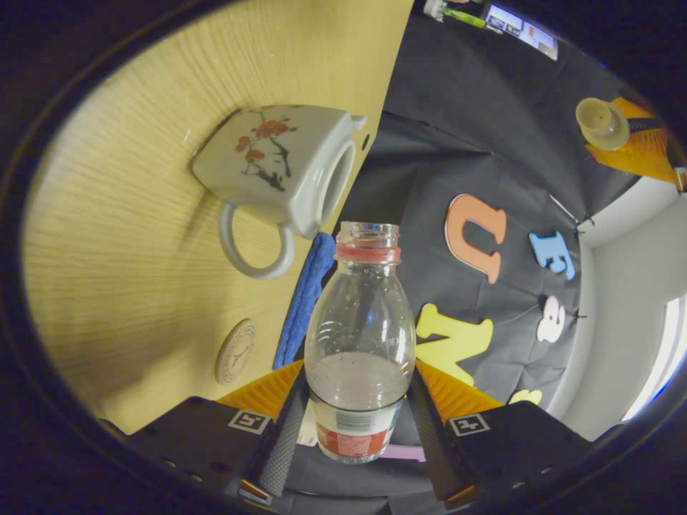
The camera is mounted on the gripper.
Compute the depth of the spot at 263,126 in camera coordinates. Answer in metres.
The spot at 263,126 is at a depth of 0.079 metres.
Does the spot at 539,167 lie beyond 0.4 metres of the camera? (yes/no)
Yes
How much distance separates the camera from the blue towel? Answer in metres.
Measured from the camera, the blue towel is 0.432 metres away.
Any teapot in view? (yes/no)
Yes
